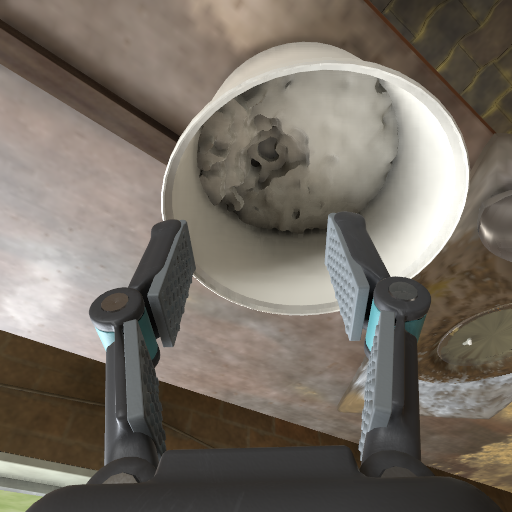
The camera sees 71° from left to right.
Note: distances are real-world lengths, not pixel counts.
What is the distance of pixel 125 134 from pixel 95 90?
0.030 meters

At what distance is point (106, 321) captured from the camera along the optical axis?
9.6 centimetres

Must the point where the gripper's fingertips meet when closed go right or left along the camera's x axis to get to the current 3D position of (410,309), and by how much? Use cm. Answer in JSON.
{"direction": "right", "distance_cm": 3.9}

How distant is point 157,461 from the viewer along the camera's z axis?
77 mm

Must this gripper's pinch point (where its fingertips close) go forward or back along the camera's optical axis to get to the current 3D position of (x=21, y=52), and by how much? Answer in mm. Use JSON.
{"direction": "forward", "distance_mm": 68}

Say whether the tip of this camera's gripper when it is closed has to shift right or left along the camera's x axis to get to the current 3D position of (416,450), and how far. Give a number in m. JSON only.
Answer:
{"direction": "right", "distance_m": 0.032}

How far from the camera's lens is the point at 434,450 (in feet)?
2.133

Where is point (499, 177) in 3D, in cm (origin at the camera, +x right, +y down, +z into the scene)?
(18.0, -5.8, 26.4)

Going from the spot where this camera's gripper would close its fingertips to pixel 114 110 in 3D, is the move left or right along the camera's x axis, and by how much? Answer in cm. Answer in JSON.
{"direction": "left", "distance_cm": 9.1}

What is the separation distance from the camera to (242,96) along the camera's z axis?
20.9 cm

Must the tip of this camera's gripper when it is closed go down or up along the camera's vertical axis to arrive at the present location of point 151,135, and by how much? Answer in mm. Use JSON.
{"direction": "up", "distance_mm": 81}

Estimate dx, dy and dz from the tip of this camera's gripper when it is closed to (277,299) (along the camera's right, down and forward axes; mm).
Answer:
(13, 28, 104)

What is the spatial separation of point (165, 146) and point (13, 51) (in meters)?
0.096

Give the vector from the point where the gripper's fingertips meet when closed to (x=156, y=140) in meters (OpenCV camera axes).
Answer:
(-0.068, -0.079, 0.102)

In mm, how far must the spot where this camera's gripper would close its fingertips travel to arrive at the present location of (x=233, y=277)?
101

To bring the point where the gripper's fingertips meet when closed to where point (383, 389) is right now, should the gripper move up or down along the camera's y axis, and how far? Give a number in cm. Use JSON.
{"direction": "down", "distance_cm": 2.7}

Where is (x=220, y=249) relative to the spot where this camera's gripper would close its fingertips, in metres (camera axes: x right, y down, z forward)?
(-0.025, -0.006, 0.103)

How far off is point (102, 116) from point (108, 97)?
0.013 metres

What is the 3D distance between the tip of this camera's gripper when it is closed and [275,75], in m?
0.073

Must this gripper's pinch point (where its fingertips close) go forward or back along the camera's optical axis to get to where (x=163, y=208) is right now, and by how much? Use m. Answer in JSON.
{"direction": "forward", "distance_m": 0.043}
